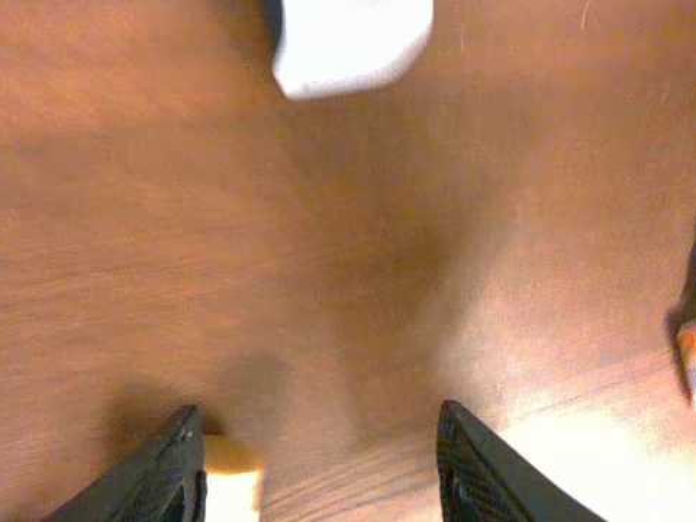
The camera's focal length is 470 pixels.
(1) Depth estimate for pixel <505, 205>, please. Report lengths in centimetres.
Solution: Approx. 36.2 cm
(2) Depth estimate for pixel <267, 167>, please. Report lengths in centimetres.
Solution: Approx. 29.1 cm
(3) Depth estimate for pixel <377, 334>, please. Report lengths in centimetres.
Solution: Approx. 31.7 cm
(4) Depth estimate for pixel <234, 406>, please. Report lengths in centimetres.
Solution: Approx. 27.8 cm
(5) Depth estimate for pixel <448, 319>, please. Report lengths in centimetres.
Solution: Approx. 33.9 cm
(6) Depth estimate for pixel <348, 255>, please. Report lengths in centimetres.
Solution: Approx. 31.0 cm
